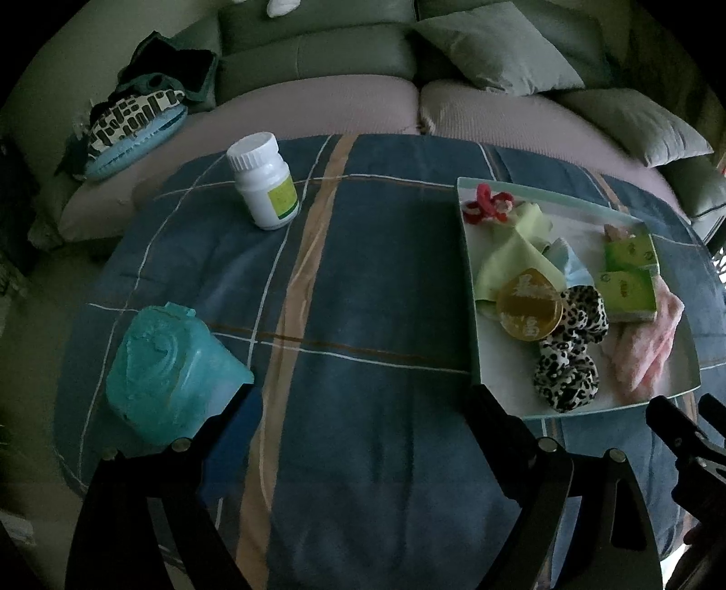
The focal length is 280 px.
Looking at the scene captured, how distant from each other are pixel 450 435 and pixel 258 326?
169 millimetres

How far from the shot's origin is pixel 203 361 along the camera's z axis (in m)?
0.13

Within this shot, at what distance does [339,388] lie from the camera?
0.19m

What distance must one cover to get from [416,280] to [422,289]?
1.0 centimetres

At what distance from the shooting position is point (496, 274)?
19.3 cm

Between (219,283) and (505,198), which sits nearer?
(505,198)

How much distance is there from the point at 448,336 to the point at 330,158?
279 millimetres

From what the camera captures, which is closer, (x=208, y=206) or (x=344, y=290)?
(x=344, y=290)

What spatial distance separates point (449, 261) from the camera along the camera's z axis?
0.756ft

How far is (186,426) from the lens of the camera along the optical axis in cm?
12.0

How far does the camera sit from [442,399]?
0.576 ft

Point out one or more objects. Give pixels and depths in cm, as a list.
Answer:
- yellow-green cloth (512, 253): 19.1 cm
- round amber disc (528, 311): 16.8 cm
- red clip (488, 209): 21.7 cm
- pale green tray (507, 378): 17.6 cm
- teal lidded container (167, 371): 12.0 cm
- white pill bottle (266, 181): 23.0 cm

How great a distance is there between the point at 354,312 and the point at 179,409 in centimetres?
14.2

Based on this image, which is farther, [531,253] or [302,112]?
[302,112]

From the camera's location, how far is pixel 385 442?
0.17m

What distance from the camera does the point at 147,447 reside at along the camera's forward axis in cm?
16.4

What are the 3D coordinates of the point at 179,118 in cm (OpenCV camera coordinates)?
(-61.3, -65.0, 61.4)

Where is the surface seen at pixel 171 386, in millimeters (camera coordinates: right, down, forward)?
(-99, 39, 117)
